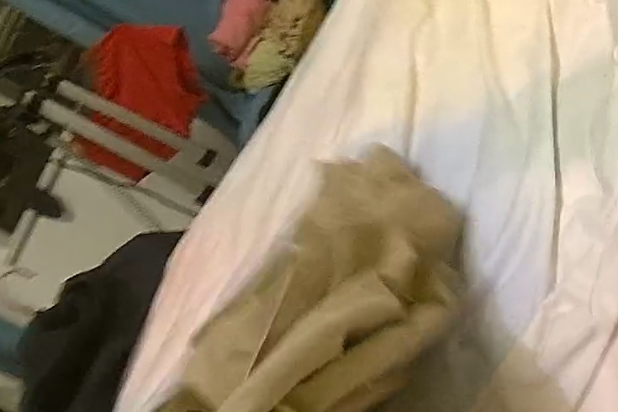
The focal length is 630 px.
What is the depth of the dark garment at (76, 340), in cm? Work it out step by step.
Physical size ≈ 12.7 cm
Edge pixels: (30, 323), (129, 360)
Size in the image = √((129 − 30)² + (360 − 323)²) = 106 px
Depth = focal length × physical size ÷ size in the image = 630 × 12.7 ÷ 106 = 75.5 cm
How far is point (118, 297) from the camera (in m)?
0.780
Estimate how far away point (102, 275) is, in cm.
77.7
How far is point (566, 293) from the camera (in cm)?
25.2
